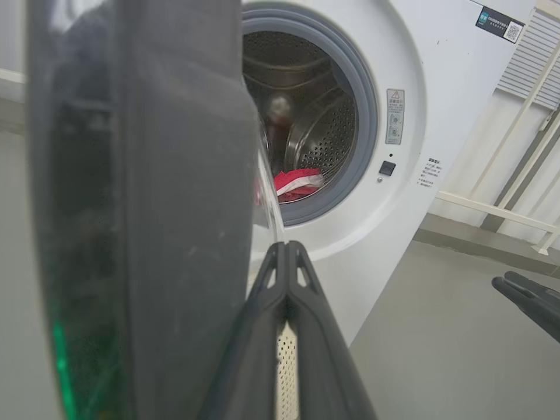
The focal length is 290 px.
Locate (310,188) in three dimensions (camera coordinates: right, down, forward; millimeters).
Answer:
(61, -42, 582)

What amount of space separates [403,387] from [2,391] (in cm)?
79.0

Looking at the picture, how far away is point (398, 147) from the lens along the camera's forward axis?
0.459m

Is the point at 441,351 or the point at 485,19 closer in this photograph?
the point at 485,19

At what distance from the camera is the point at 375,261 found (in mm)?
542

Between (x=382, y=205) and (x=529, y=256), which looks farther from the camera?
(x=529, y=256)

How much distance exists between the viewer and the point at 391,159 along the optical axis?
469 mm

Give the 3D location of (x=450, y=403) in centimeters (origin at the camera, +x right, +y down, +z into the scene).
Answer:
(39.7, 45.3, 64.7)

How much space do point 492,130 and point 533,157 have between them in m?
0.253

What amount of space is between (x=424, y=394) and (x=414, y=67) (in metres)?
0.702

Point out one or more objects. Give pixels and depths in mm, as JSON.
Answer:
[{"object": "raised grey kerb", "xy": [495, 245], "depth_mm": 1406}]

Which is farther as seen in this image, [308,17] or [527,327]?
[527,327]

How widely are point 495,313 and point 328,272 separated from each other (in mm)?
851

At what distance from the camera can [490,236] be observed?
1.482 meters

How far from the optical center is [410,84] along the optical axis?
410mm

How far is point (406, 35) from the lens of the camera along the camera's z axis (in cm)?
37.4

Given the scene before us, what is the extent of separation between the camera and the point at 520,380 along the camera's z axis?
0.755 metres

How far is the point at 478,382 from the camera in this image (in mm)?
720
